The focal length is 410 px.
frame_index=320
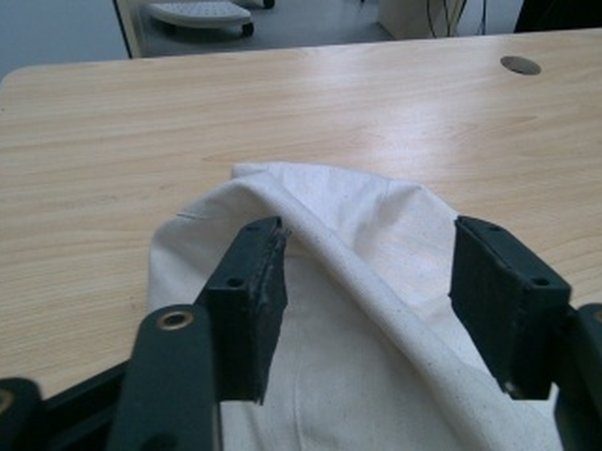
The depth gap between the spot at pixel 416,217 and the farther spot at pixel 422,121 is 11.8 cm.
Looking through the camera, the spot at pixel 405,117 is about 37.8 cm away.
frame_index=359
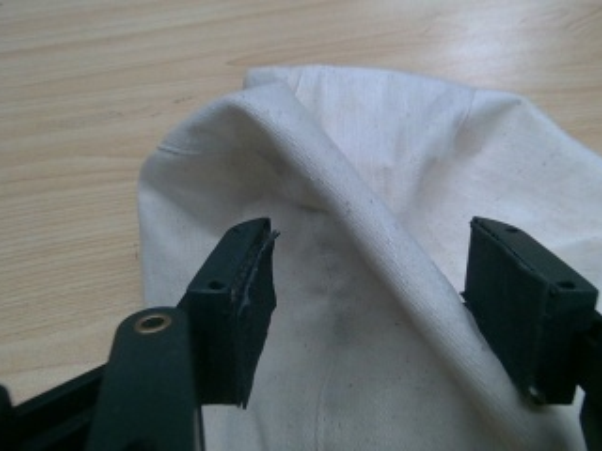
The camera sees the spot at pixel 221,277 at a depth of 7.7 cm.
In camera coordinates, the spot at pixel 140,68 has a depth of 25.3 cm.
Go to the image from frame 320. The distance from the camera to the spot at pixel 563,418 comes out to 6.5 cm.
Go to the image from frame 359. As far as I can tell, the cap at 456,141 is 19.7 cm from the camera.
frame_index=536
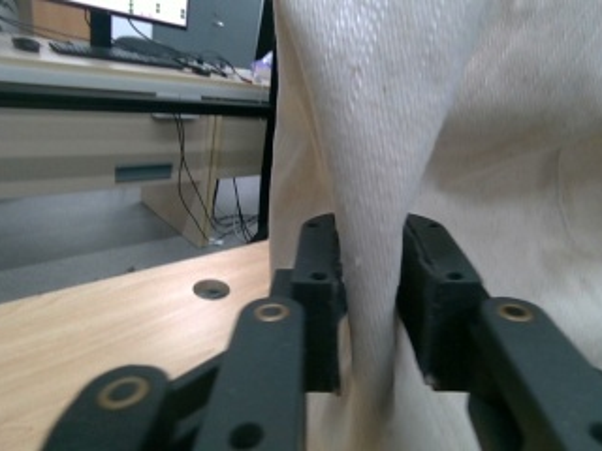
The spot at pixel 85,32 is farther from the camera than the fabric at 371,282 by 166.4 cm.
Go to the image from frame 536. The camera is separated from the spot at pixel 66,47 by 144.9 cm.
